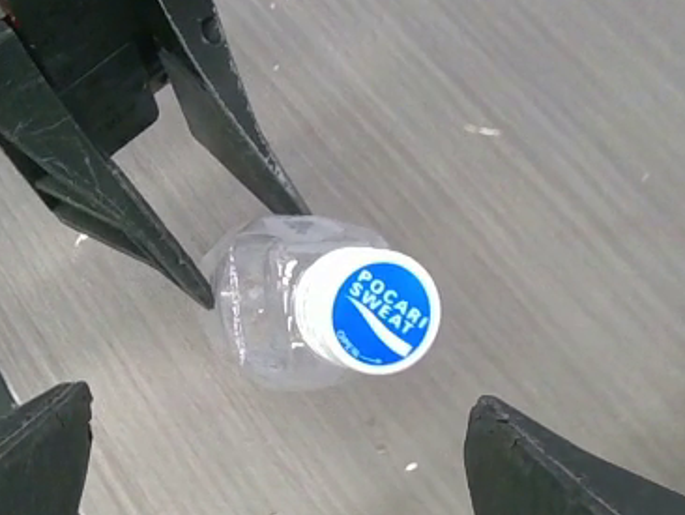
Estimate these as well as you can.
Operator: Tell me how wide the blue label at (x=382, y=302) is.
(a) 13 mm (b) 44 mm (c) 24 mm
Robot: c
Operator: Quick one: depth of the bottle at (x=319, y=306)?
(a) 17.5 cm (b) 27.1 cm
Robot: a
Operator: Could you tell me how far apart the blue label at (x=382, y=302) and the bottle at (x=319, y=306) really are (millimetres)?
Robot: 15 mm
